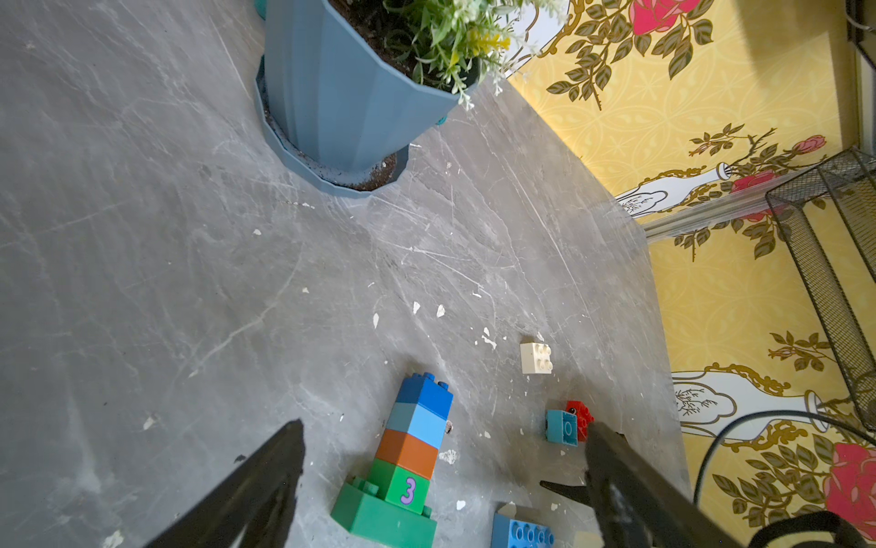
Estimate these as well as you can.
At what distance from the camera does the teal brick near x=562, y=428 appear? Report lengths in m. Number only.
0.342
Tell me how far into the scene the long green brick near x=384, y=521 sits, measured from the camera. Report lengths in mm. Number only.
188
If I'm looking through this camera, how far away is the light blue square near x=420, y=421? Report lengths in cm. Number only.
22.3
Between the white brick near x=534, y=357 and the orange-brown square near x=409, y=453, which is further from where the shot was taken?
white brick
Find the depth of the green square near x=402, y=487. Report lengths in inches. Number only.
7.9
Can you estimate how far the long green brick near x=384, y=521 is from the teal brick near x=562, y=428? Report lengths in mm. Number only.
231
